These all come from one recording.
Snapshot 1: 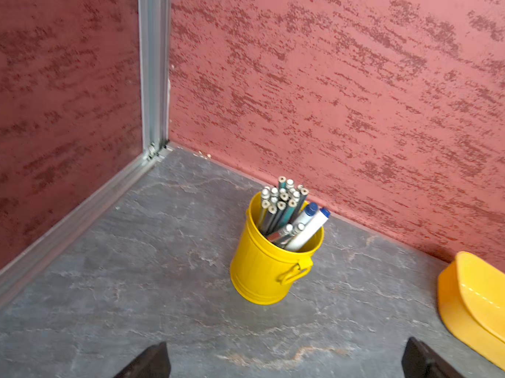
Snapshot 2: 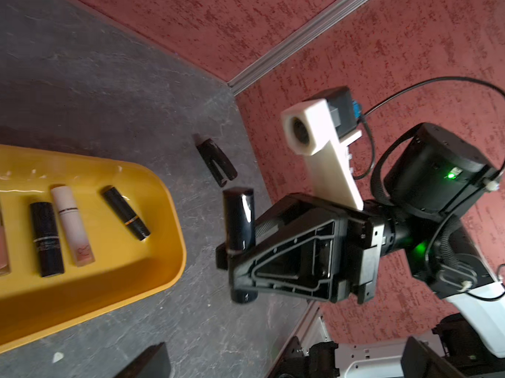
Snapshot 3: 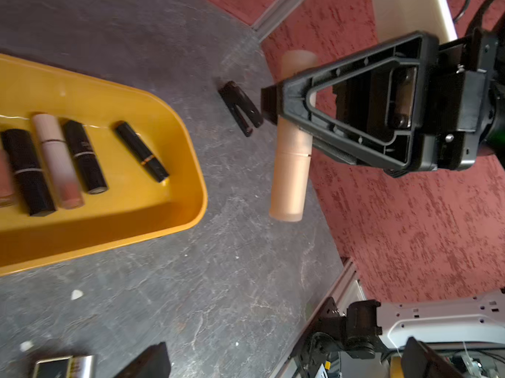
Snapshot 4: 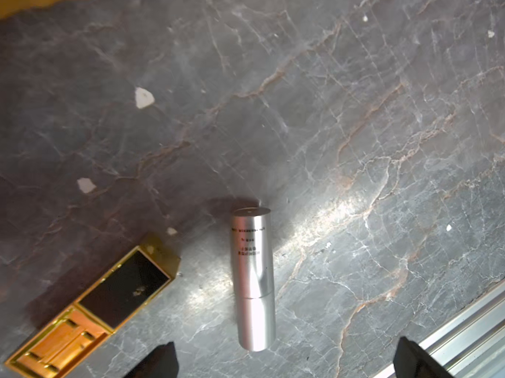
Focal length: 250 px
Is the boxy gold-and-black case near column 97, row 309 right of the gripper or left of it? left
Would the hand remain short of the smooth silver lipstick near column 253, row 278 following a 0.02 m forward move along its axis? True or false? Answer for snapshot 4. true
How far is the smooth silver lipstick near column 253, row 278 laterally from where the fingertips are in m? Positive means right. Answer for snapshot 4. -0.018
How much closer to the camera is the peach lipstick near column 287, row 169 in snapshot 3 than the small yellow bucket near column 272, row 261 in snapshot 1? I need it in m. 0.133
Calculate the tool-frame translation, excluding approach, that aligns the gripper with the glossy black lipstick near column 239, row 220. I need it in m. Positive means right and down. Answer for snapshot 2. [-0.029, -0.015]
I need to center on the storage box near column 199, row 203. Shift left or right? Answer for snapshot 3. left
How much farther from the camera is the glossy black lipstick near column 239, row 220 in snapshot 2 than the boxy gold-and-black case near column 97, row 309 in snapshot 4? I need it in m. 0.043
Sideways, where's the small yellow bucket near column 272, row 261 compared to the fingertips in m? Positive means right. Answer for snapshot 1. -0.015
